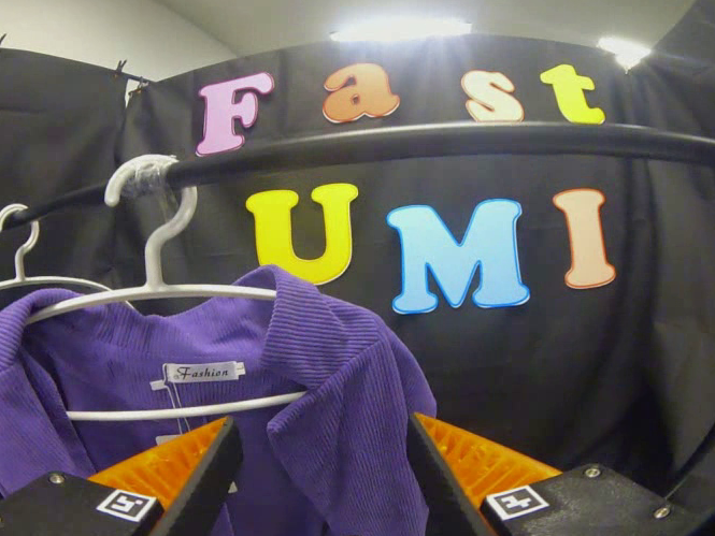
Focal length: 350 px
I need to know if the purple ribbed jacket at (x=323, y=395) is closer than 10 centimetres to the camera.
nope

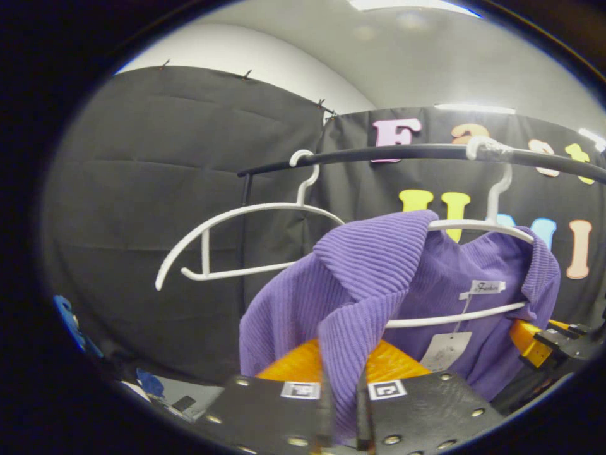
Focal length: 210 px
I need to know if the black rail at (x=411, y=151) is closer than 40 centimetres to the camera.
yep

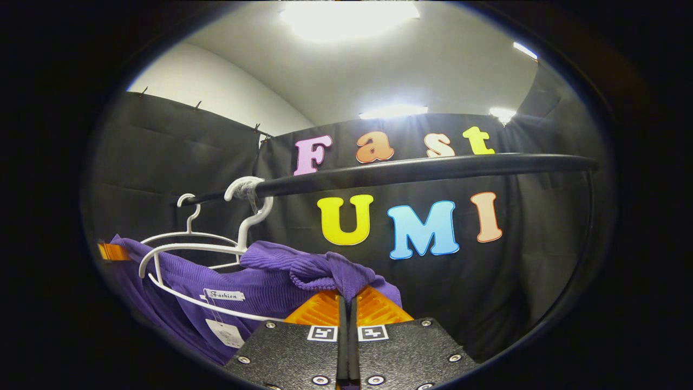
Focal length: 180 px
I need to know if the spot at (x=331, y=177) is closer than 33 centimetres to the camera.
yep

